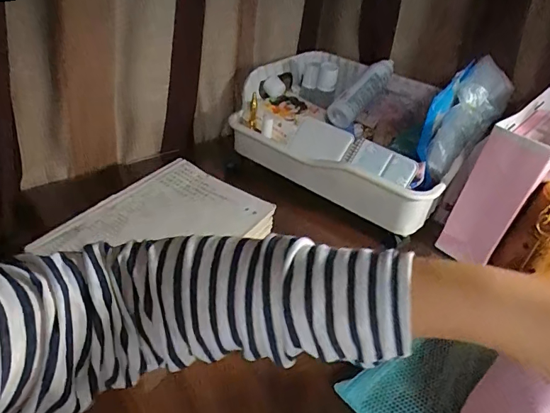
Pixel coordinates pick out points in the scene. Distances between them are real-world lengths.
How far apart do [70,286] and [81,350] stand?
37mm

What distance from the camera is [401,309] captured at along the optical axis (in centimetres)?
22.3

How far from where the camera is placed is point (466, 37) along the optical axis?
0.692 metres

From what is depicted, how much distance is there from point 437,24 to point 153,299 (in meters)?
0.715

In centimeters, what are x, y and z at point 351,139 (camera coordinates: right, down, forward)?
(11.4, -10.1, 63.8)

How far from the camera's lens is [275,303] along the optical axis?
241 millimetres

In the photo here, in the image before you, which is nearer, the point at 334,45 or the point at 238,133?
the point at 238,133

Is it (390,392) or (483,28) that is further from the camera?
(483,28)

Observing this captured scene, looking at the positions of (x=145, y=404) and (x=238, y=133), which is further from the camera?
(x=238, y=133)

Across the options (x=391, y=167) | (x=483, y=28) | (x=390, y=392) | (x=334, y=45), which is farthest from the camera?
(x=334, y=45)

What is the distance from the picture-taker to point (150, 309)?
25.3 centimetres

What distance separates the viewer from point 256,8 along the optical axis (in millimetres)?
682

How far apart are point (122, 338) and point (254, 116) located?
1.726 ft

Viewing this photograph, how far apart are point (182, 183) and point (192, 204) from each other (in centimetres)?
3.8

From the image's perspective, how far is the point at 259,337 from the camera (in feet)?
0.872

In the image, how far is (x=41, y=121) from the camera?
896 mm

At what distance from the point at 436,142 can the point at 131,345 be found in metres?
0.506

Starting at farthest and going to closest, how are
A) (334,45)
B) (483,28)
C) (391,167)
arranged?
(334,45), (483,28), (391,167)

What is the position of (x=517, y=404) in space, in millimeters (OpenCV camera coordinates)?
(170, 138, 297)

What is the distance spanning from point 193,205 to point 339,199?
0.216 m

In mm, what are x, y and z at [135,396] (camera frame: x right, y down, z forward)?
(-164, 224, 501)

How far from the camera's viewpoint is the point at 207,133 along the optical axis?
87.1 cm

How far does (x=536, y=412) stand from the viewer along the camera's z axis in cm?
28.1
